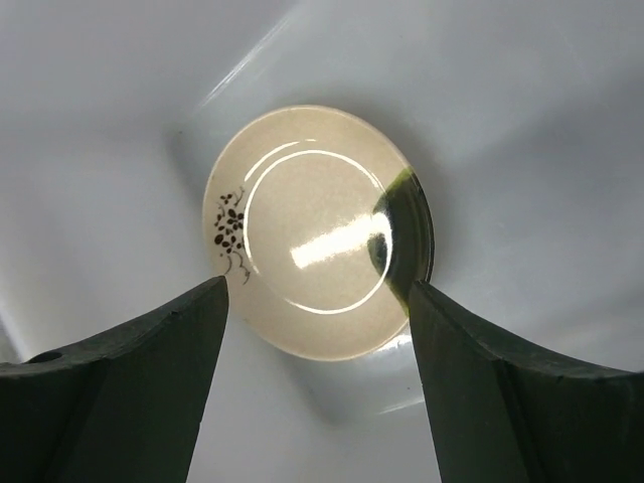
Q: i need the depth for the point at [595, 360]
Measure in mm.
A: approx. 199 mm
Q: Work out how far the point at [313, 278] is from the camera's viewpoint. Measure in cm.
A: approx. 25.5 cm
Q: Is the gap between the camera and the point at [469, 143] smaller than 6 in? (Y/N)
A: N
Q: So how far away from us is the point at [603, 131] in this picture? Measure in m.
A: approx. 0.177 m
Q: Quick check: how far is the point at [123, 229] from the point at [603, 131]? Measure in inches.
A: approx. 10.3 in
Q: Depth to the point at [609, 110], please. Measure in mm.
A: approx. 174 mm
